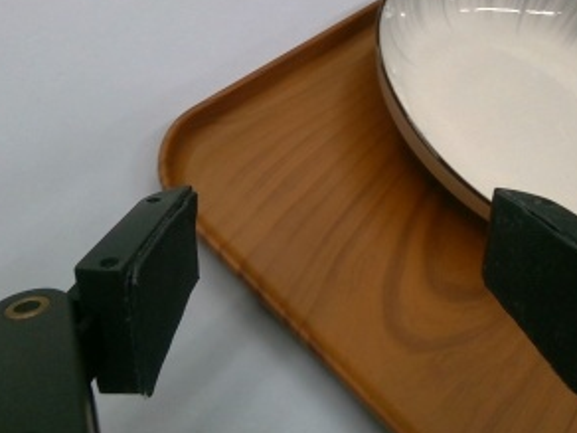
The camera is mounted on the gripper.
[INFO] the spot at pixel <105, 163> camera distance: 16.6 centimeters
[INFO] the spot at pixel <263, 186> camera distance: 17.1 centimeters
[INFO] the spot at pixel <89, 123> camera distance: 17.4 centimeters
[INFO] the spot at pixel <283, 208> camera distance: 16.8 centimeters
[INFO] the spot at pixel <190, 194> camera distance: 9.8 centimeters
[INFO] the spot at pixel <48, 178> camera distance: 15.9 centimeters
